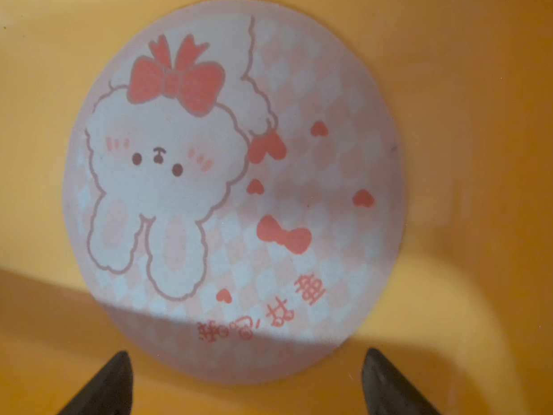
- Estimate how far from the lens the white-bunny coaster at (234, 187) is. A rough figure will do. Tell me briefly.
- It's about 143 millimetres away.
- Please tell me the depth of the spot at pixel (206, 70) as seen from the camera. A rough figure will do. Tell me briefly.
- Approximately 142 millimetres.
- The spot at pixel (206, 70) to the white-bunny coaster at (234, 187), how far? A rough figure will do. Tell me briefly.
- Estimated: 55 millimetres.
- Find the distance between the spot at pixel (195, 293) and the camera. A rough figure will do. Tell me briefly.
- Close to 150 millimetres.
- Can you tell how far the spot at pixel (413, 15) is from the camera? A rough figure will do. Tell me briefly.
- Approximately 126 millimetres.
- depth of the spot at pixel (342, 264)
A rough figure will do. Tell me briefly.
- It's roughly 135 millimetres from the lens.
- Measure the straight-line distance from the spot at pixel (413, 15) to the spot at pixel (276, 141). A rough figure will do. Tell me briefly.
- I get 73 millimetres.
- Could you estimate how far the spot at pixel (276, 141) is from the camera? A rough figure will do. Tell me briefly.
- 137 millimetres.
